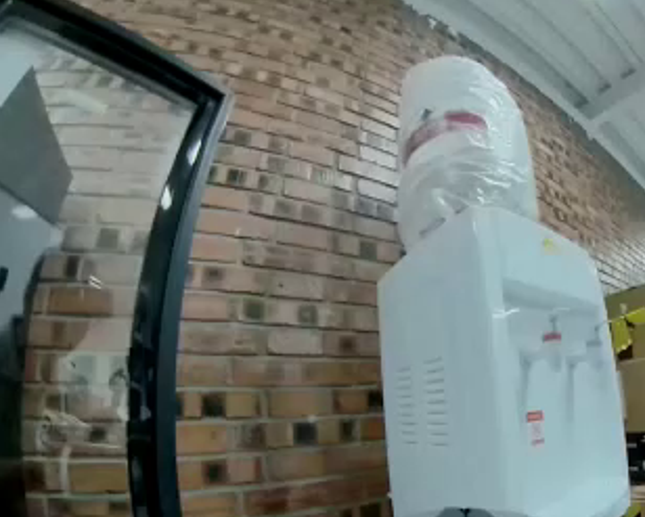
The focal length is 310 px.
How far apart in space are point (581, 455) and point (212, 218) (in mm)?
801

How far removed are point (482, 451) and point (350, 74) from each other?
1149 millimetres

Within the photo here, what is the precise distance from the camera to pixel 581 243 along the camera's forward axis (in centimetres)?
116.4

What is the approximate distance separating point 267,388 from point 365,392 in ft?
0.655

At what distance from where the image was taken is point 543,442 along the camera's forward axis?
0.871 ft

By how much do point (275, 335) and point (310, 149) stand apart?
48.7 centimetres

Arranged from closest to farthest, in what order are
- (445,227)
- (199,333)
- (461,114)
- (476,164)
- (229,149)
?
(445,227)
(476,164)
(461,114)
(199,333)
(229,149)

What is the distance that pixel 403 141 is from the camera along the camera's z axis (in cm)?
65.0

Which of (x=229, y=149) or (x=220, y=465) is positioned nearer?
(x=220, y=465)

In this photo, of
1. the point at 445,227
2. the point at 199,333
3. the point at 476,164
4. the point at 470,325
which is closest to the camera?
the point at 470,325

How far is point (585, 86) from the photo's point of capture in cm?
199.3

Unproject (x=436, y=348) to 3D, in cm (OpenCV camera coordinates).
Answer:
(13.8, 11.0, 36.9)

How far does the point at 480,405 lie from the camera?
0.883 ft

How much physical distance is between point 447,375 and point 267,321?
1.332 feet

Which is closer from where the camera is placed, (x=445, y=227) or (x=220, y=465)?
(x=445, y=227)

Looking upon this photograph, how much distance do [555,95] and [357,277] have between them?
2.047 meters

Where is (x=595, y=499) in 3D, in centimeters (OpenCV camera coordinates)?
(31.3, 28.6, 20.6)

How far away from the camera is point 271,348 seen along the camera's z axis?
2.073ft

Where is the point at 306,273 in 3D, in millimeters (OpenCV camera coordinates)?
(-34, 31, 719)

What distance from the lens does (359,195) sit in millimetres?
850

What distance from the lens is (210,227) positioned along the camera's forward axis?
71.3 centimetres

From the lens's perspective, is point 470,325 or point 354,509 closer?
point 470,325

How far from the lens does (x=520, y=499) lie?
0.198 meters
